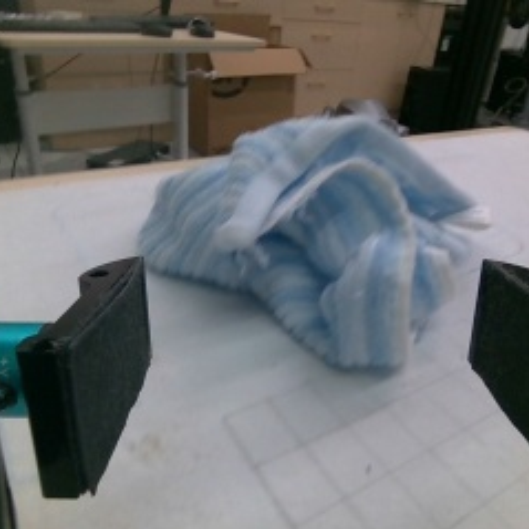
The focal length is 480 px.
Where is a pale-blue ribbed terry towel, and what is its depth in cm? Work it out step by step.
Location: (310, 220)
Edges: (206, 164), (448, 294)
Size in the image = sqrt((448 - 206)^2 + (294 - 164)^2) = 275 px
True size: about 13.2 cm
Depth = focal length * true size / size in the image = 480 * 13.2 / 275 = 23.0 cm
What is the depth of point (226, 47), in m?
1.53
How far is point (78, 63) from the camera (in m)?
2.21
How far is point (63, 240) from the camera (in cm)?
28.8
